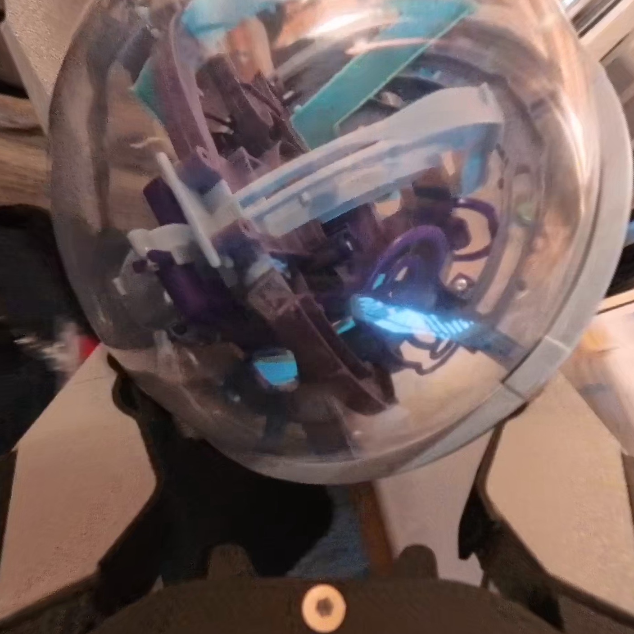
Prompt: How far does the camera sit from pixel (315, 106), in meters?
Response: 0.074

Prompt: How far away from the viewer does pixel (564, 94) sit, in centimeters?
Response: 7.5

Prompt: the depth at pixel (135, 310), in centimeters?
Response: 8.8

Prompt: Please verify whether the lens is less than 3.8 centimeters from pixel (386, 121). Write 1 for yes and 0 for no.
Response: 0

